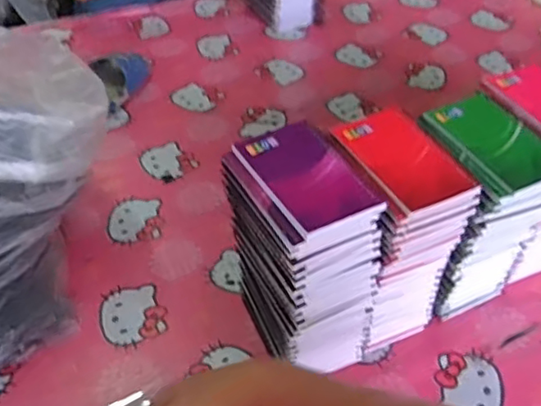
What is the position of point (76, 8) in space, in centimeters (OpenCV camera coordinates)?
(-42.7, -42.8, 134.0)

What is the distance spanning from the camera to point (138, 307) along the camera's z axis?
0.733 metres

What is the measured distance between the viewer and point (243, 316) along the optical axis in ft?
2.362

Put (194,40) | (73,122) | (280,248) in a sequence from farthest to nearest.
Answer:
(194,40), (73,122), (280,248)

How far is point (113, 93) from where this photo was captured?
1020 millimetres

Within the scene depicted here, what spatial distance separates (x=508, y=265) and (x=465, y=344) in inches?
4.18

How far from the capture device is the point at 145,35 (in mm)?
1221

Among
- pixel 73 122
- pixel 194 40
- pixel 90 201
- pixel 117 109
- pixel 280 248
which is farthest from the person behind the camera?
pixel 194 40

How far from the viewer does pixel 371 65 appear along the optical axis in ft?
3.727

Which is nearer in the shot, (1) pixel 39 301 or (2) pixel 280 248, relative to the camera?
(2) pixel 280 248

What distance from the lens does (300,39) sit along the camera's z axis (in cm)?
120.7

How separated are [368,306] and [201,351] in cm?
20.4

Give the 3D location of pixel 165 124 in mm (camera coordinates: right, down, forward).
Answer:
(-174, -130, 1003)

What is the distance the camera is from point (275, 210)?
0.518 m

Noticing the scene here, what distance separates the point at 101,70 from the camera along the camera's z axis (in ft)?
3.463

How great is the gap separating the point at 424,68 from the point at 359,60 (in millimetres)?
122

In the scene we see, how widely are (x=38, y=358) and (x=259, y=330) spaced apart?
0.817 ft

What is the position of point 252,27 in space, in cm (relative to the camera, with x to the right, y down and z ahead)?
(-3.6, -35.8, 123.7)

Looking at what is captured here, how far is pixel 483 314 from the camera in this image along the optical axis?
74.5 centimetres

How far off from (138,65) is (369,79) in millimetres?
410

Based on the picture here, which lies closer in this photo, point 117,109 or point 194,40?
point 117,109

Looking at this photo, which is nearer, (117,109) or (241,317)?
(241,317)

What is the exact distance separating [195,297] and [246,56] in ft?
1.868
